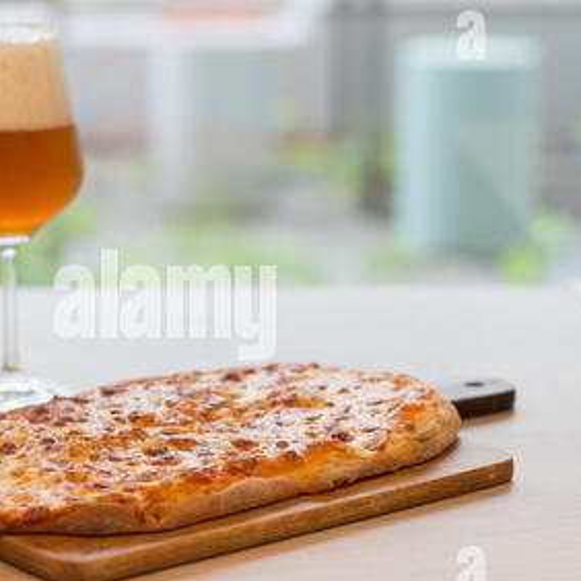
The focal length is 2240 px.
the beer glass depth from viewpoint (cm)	131.4
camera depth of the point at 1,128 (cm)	131.1
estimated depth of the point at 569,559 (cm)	107.4
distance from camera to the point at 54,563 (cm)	104.1
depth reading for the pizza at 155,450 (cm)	113.8
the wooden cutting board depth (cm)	107.8
